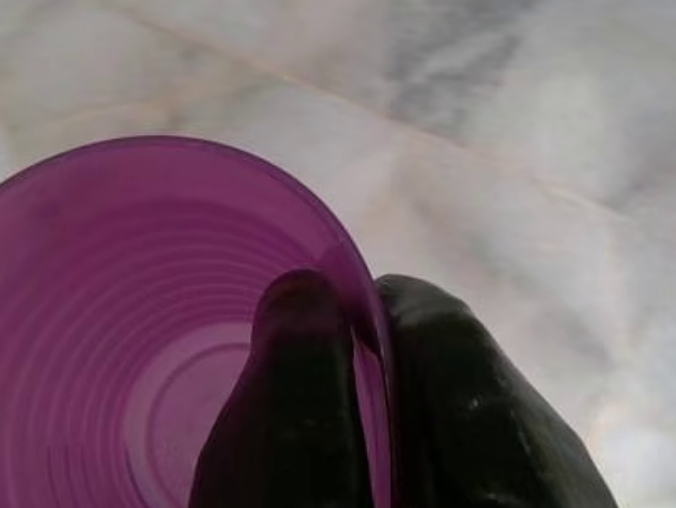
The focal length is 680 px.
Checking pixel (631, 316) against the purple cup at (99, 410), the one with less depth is the purple cup at (99, 410).
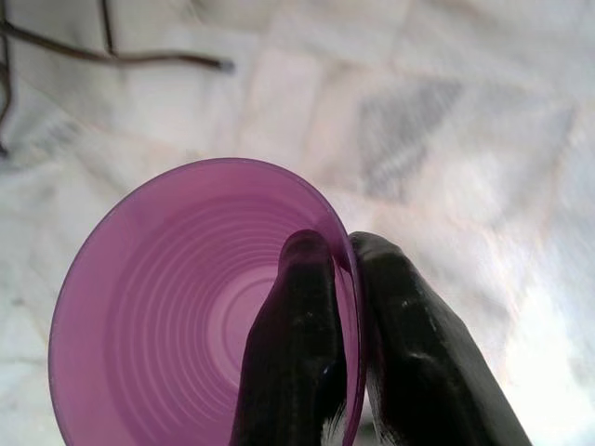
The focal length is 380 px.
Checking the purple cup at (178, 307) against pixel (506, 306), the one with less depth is the purple cup at (178, 307).
